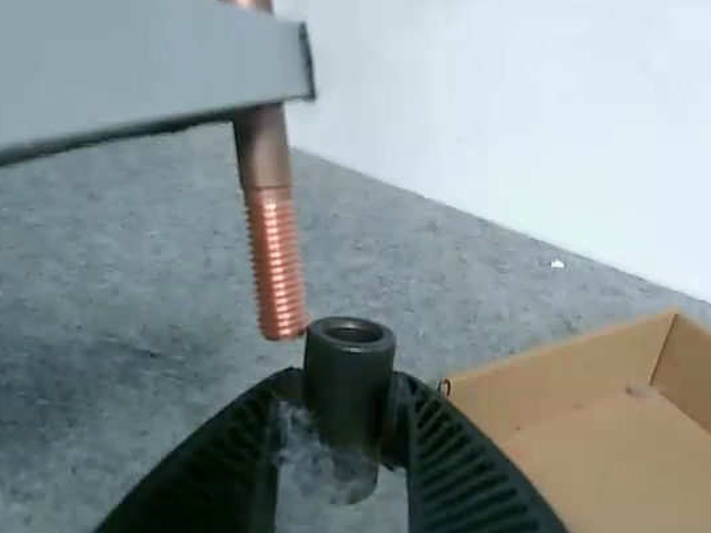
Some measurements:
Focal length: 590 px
**Question:** What's the distance to the spot at pixel x=569, y=391 from the camera position?
a) 29.9 centimeters
b) 57.8 centimeters
**Answer:** a

**Question:** Looking at this photo, what's the depth of the black sleeve at x=350, y=377?
a) 10.8 centimeters
b) 5.7 centimeters
**Answer:** a

**Question:** Between the spot at pixel x=648, y=412 and the spot at pixel x=392, y=298, how much farther out is the latter?
a) 8.4 centimeters
b) 15.2 centimeters
**Answer:** a

**Question:** depth from camera for the spot at pixel x=294, y=114
a) 104.0 centimeters
b) 61.8 centimeters
**Answer:** b

**Question:** Which has the larger depth value, the spot at pixel x=174, y=83 or the spot at pixel x=98, y=268?
a) the spot at pixel x=98, y=268
b) the spot at pixel x=174, y=83
**Answer:** a

